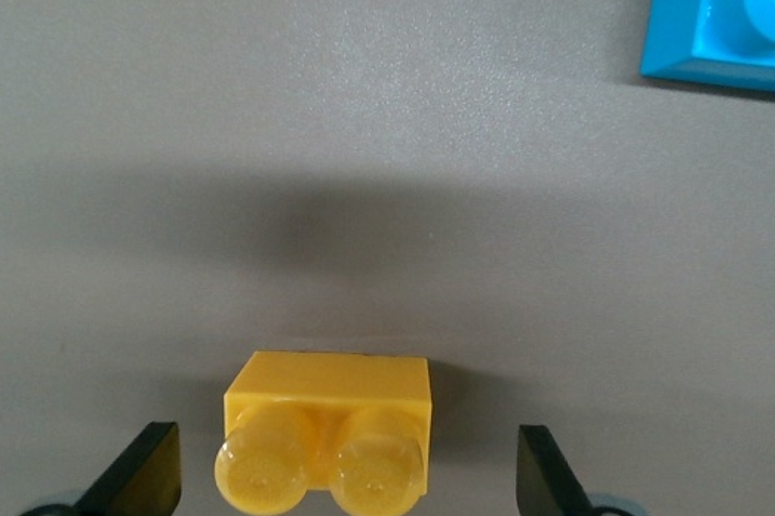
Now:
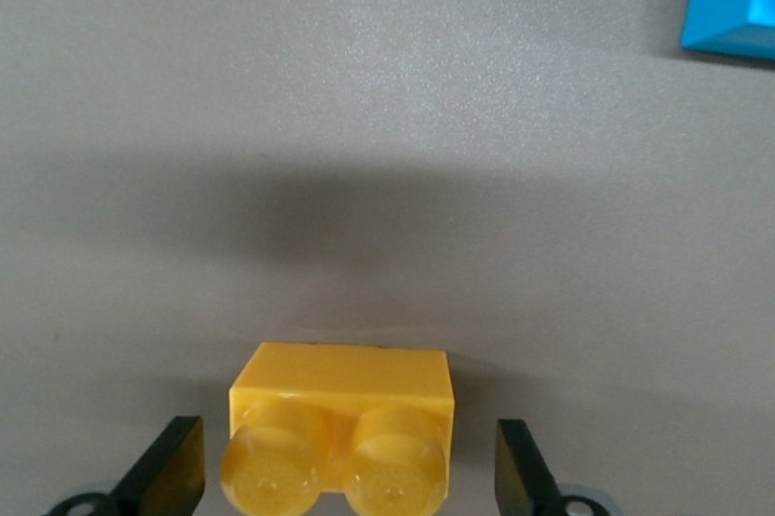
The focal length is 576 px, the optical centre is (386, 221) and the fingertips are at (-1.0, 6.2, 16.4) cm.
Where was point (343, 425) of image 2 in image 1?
[329, 427]
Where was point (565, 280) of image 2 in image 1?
[538, 291]
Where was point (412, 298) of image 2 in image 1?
[396, 309]
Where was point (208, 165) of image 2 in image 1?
[204, 186]
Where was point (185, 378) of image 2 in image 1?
[184, 383]
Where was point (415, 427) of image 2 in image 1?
[396, 428]
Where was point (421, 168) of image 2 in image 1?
[402, 187]
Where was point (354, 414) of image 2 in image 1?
[340, 417]
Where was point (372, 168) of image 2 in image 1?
[357, 187]
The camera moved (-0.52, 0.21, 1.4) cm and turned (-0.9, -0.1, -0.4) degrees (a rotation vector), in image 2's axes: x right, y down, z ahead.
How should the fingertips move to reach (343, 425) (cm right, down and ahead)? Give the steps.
Same point in image 1: (329, 427)
Lens distortion: small, but the parallax is too slight for a reliable depth
Depth ~ 15.6 cm
Right of the camera = (x - centre x) * depth / focal length = (343 - 386) * 15.6 / 576 = -1.2 cm
Down from the camera = (y - centre y) * depth / focal length = (425 - 221) * 15.6 / 576 = 5.5 cm
From the fingertips = (right, down, depth) - fingertips = (-1.2, 5.5, 15.6) - (-1.0, 6.2, 16.4) = (-0.2, -0.7, -0.8) cm
Between the fingers? yes
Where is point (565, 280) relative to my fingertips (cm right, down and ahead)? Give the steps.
Same point in image 1: (538, 291)
Lens distortion: small
Without the rotation = (538, 291) rotated by (0.9, 0.1, 0.4) degrees = (538, 283)
Shift in x = 538 - 565 = -27 px
Pixels from centre = 538 - 386 = 152 px
Depth = (focal length * move right - pixels from centre * move ahead) / shift = (576 * (-0.52) - 152 * 1.4) / (-27) = (-299.52 - 212.8) / (-27) = -512.32 / (-27) = 19.0 cm
Right of the camera = (x - centre x) * depth / focal length = (565 - 386) * 19.0 / 576 = 5.9 cm
Down from the camera = (y - centre y) * depth / focal length = (280 - 221) * 19.0 / 576 = 1.9 cm
From the fingertips = (right, down, depth) - fingertips = (5.9, 1.9, 19.0) - (-1.0, 6.2, 16.4) = (6.9, -4.3, 2.6) cm
Between the fingers? no
